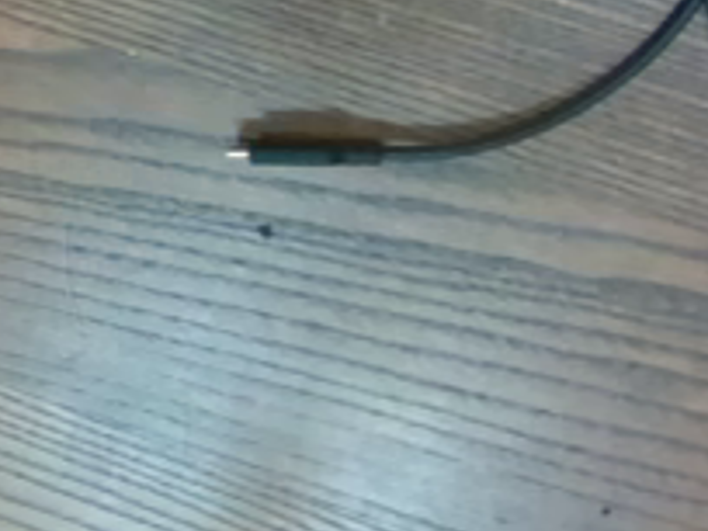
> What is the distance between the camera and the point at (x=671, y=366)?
About 0.332 m from the camera.
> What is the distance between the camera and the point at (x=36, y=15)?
About 0.309 m from the camera.
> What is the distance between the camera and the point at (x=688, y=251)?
About 0.319 m from the camera.
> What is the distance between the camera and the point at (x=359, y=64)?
About 0.307 m from the camera.
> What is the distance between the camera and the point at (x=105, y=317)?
About 0.345 m from the camera.
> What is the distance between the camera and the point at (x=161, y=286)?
About 0.339 m from the camera.
